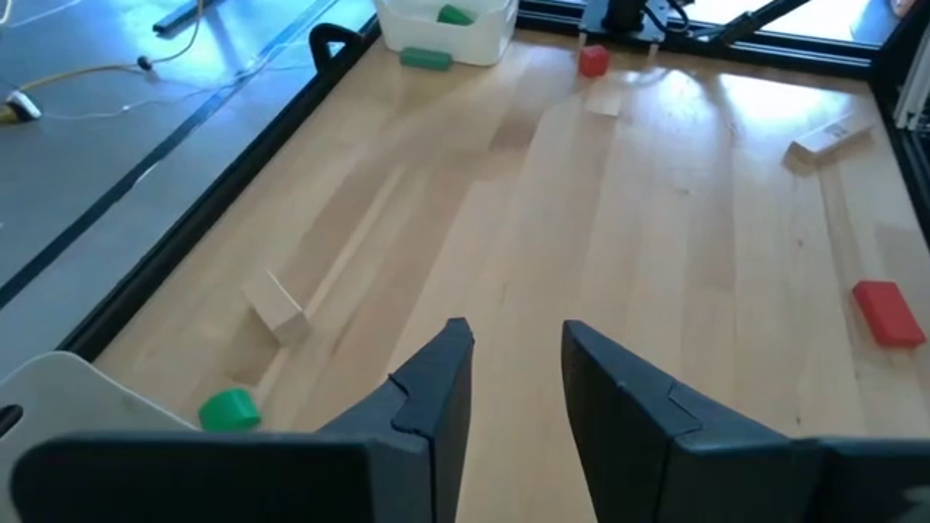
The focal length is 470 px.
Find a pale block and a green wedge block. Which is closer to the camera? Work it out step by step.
Pale block: at (279, 311), depth ≈ 39.4 cm
Green wedge block: at (425, 58), depth ≈ 68.0 cm
Depths: 39.4 < 68.0
Answer: pale block
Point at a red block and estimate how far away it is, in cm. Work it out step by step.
Position in the image: (895, 331)
Opposite edges: (871, 281), (904, 346)
Size in the image = √((904 - 871)² + (346 - 281)²) = 73 px
Real size ≈ 6.3 cm
Distance from the camera = focal length · real size / size in the image = 470 · 6.3 / 73 = 40.6 cm
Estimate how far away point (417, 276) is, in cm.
45.4
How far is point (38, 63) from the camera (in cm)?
233.6
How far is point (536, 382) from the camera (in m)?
0.39
